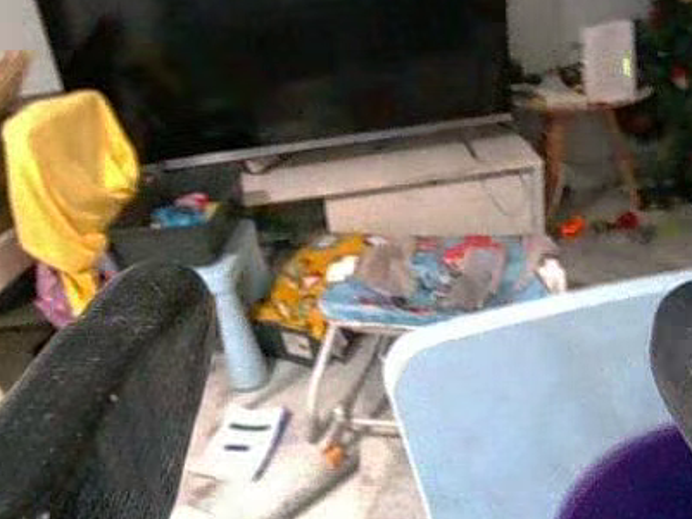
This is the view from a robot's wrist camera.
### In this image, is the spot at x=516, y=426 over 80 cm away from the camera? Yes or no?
no

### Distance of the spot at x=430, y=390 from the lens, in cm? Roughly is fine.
47 cm, roughly.

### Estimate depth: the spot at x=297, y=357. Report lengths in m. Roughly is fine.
About 1.52 m.

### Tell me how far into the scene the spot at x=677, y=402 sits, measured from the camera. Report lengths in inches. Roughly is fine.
Roughly 4 in from the viewpoint.

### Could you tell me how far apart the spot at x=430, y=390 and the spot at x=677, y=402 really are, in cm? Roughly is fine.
approx 38 cm

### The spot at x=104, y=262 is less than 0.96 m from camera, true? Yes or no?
no

